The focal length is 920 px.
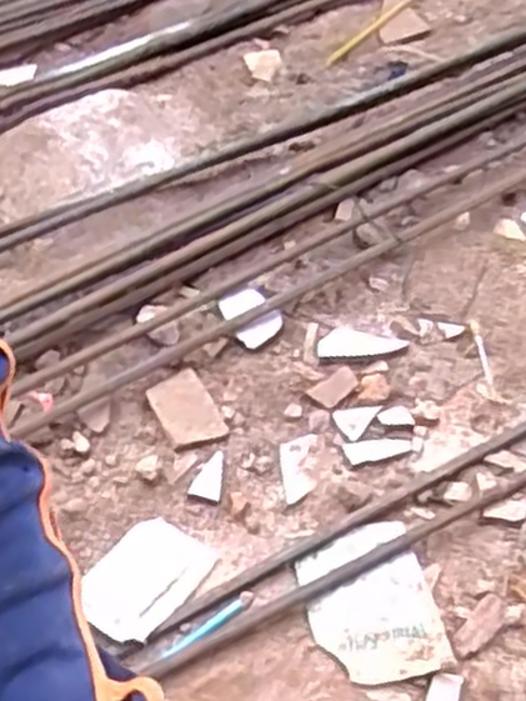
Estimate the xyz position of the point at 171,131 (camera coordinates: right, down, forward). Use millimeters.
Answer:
(-84, -199, 853)

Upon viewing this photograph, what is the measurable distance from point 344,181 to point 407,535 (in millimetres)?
327

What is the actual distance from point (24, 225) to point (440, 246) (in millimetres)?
355

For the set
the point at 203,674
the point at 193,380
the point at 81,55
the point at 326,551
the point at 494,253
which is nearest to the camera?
the point at 203,674

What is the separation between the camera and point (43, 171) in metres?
0.80

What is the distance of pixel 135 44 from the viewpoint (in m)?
0.91

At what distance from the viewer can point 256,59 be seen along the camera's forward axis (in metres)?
0.92

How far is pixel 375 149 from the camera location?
0.85 meters

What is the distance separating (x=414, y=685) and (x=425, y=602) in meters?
0.06

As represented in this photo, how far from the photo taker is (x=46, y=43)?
91.8 centimetres

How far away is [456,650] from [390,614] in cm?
4.8

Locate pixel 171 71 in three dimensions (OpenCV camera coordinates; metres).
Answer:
(-0.088, -0.265, 0.894)

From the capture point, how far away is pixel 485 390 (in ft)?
2.41

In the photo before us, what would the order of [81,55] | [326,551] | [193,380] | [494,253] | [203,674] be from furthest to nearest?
[81,55]
[494,253]
[193,380]
[326,551]
[203,674]

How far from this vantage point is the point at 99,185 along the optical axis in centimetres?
78.5

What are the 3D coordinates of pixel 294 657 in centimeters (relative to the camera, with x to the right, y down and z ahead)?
(2.0, 19.8, 58.5)

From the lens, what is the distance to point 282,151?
0.84 m

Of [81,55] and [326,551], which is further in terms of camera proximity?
[81,55]

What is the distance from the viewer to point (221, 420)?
67.9 cm

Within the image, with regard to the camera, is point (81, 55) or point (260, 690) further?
point (81, 55)

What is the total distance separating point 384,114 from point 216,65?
0.17m

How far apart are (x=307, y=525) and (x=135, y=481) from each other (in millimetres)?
126

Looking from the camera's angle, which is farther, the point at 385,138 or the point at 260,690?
the point at 385,138
